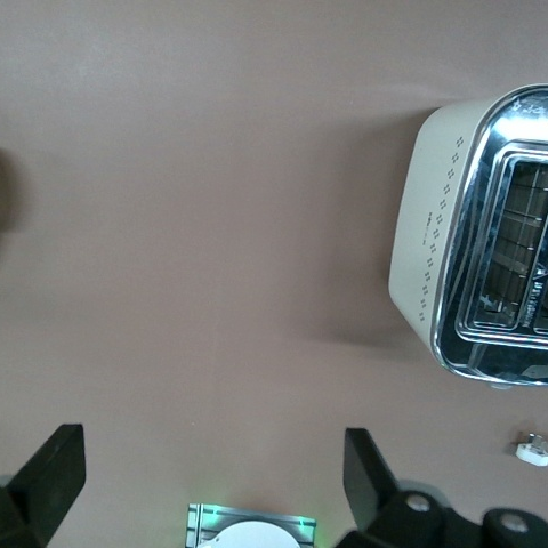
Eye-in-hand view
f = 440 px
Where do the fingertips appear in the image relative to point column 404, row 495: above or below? The fingertips appear above point column 404, row 495 in the image.
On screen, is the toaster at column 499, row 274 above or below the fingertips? In the photo, the toaster at column 499, row 274 is above the fingertips.
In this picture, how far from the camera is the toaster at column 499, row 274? Relative to the camera, the toaster at column 499, row 274 sits at a depth of 391 millimetres.
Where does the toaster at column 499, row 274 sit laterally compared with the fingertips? The arm's lateral step to align the jaws with the toaster at column 499, row 274 is 238 millimetres right.
